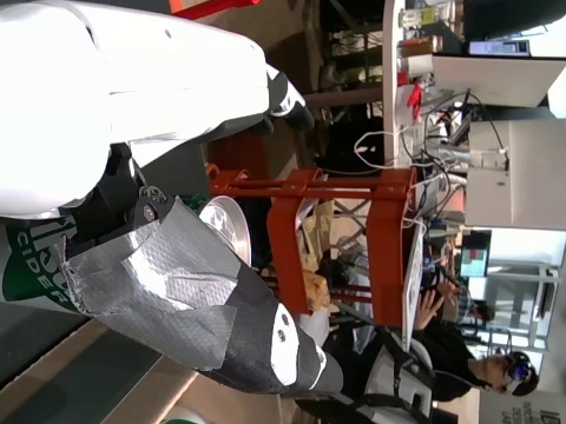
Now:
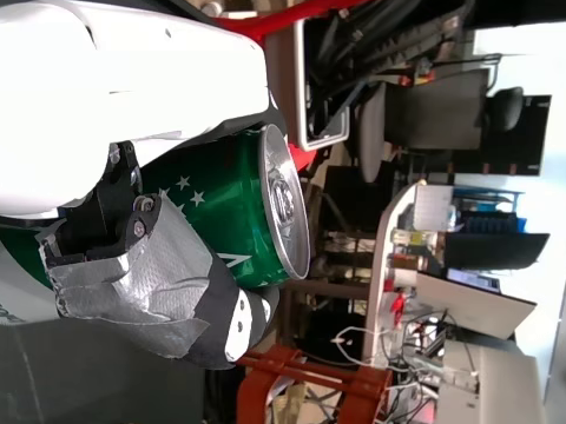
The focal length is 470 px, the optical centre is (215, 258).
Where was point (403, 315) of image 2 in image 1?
[422, 106]
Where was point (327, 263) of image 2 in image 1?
[336, 70]
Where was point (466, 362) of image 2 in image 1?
[494, 141]
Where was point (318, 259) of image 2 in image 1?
[328, 67]
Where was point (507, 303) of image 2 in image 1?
[535, 65]
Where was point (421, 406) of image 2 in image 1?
[450, 196]
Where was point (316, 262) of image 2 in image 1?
[325, 71]
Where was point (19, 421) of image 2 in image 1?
hidden
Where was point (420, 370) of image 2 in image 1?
[445, 160]
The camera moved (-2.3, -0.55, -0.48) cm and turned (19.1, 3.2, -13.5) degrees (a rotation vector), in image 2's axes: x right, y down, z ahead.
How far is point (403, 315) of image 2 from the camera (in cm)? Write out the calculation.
In image 1: (422, 106)
Lens distortion: small
Without the rotation = (422, 106) rotated by (-19.1, -3.2, 13.5) degrees = (395, 314)
Disparity in x = 395 - 403 = -8 px, too small to triangulate
Depth by eye ≈ 148.1 cm
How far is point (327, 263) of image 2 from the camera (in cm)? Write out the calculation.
In image 1: (336, 70)
Lens distortion: small
Without the rotation = (336, 70) rotated by (-19.1, -3.2, 13.5) degrees = (322, 263)
Disparity in x = 322 - 327 = -5 px, too small to triangulate
Depth by eye ≈ 328.3 cm
